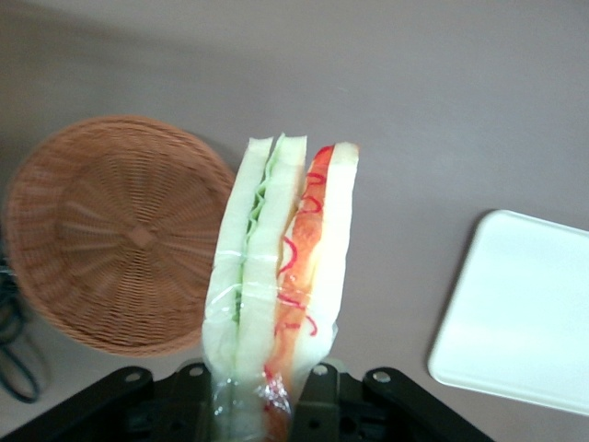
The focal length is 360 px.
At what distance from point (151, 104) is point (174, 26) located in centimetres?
9.6

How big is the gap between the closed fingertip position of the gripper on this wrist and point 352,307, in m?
0.354

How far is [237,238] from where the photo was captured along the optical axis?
13.3cm

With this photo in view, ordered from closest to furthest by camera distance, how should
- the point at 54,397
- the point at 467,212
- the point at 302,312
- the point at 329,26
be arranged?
the point at 302,312 → the point at 329,26 → the point at 467,212 → the point at 54,397

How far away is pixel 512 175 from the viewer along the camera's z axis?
1.540 feet

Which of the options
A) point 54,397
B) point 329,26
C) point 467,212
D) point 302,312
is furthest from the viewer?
point 54,397

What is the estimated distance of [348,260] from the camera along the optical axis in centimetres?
48.7

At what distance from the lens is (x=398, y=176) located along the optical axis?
18.34 inches

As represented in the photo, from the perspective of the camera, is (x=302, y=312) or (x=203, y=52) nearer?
(x=302, y=312)

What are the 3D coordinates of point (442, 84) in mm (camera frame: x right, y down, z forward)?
(182, -177, 444)

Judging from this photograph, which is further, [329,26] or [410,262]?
[410,262]

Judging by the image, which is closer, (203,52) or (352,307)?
(203,52)

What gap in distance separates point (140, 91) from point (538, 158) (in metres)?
0.517

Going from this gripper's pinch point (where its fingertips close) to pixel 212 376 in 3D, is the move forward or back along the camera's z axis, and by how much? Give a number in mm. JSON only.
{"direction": "back", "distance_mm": 49}

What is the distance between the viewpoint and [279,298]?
0.390 feet

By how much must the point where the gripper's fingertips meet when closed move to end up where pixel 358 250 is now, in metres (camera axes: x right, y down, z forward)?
(0.095, -0.020, 0.321)

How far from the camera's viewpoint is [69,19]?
1.371ft

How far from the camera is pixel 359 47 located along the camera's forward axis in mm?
433

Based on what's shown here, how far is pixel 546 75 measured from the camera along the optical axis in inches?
17.53

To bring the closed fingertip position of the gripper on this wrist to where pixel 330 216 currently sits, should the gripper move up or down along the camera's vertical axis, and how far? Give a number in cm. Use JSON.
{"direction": "up", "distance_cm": 5.6}

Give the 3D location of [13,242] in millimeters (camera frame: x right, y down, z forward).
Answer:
(-333, 20, 416)

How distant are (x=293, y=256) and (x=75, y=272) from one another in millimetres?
448

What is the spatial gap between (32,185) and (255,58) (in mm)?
301

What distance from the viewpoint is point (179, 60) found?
0.429 metres

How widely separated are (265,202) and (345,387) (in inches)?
2.84

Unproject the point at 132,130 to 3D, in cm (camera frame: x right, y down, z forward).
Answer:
(-18.2, -10.6, 39.4)

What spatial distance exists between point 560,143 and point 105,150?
0.576 metres
